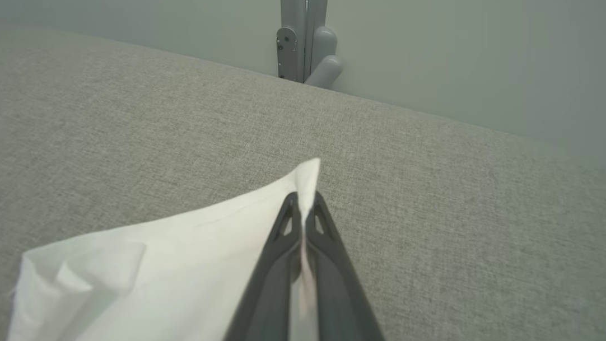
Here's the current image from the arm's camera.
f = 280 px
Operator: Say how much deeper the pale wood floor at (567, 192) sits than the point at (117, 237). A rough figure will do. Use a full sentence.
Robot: I can't spot any pale wood floor.
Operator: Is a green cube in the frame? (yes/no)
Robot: No.
